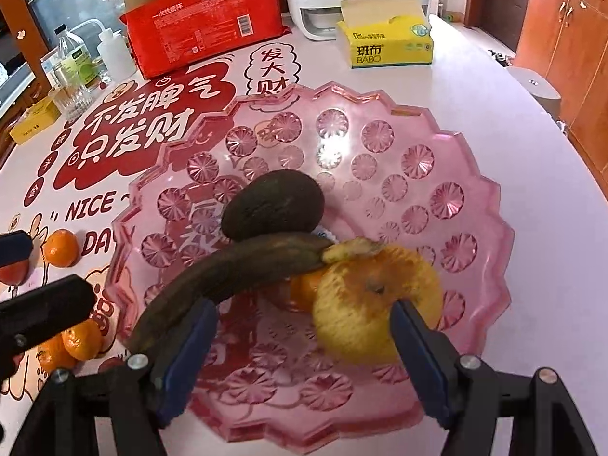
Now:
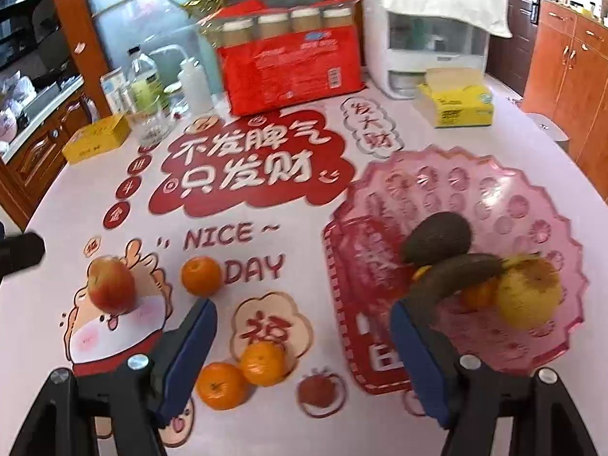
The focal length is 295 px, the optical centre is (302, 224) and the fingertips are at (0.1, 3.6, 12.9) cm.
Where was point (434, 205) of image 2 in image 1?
[295, 161]
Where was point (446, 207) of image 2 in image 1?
[310, 164]
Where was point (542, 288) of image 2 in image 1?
[373, 308]
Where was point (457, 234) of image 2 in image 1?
[278, 202]
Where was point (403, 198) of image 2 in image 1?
[249, 154]
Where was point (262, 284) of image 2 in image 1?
[105, 256]
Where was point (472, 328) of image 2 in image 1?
[297, 338]
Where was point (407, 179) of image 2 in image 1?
[257, 129]
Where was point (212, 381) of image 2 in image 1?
[42, 348]
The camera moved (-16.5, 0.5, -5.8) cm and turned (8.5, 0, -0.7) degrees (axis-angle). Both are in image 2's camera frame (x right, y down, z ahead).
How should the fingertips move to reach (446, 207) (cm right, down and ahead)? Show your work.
Same point in image 1: (310, 164)
Lens distortion: too large to triangulate
Estimated depth ≈ 32.7 cm
Right of the camera ≈ 17.4 cm
Down from the camera ≈ -2.0 cm
Offset = (right, down, depth) - fingertips = (17.4, -2.0, 32.7) - (0.1, 3.6, 12.9) = (17.3, -5.6, 19.8) cm
If I closed now, would that point be between the fingertips? no
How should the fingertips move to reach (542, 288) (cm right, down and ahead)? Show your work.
Same point in image 1: (373, 308)
Lens distortion: too large to triangulate
Estimated depth ≈ 17.9 cm
Right of the camera ≈ 19.7 cm
Down from the camera ≈ 5.3 cm
Offset = (right, down, depth) - fingertips = (19.7, 5.3, 17.9) - (0.1, 3.6, 12.9) = (19.6, 1.7, 5.0) cm
If I closed now, would that point be between the fingertips? no
